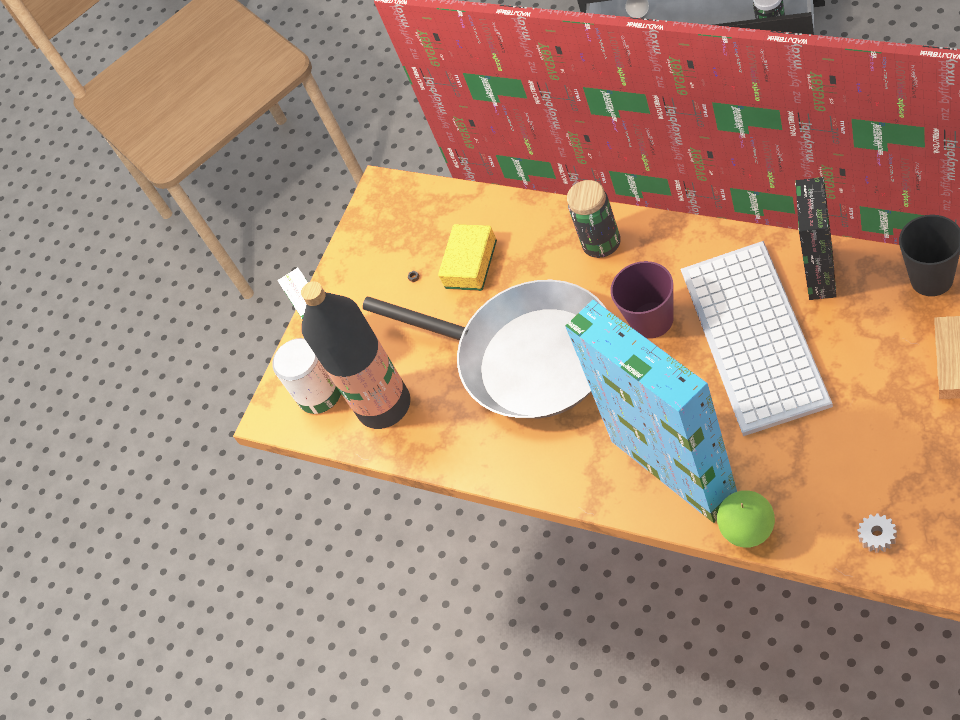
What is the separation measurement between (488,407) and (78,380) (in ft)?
5.597

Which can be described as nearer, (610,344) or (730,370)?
(610,344)

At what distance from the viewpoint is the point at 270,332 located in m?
3.515

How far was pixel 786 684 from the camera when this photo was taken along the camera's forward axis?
2759 millimetres

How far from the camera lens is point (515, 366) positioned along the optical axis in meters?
2.266

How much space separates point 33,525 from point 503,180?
54.80 inches

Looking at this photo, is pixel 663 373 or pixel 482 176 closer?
pixel 663 373

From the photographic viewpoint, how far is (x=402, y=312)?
2.300 m

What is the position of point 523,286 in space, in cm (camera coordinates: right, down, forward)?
(6.6, -11.2, 229.2)

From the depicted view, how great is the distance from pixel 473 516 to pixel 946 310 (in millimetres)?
1259

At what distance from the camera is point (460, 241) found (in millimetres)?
2375

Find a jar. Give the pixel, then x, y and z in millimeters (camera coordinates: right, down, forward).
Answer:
(593,219), at (169, -210, 2247)

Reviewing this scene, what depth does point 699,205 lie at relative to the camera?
2.668 meters

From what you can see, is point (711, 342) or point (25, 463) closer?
point (711, 342)

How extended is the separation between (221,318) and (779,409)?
5.946 ft

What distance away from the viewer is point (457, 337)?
227.8 centimetres

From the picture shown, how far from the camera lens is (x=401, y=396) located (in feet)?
7.391

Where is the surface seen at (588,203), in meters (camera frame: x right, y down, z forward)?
(0.161, -0.232, 2.235)

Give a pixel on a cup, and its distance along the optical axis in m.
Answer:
[930, 248], 2.149 m
